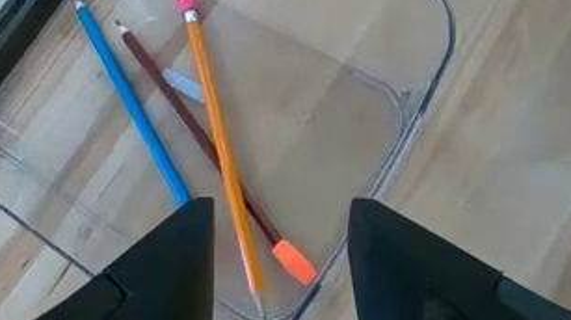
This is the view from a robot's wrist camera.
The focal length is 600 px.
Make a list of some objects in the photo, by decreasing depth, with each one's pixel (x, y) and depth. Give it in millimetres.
1. blue pencil: [88, 21]; 380 mm
2. dark red pencil: [285, 252]; 307 mm

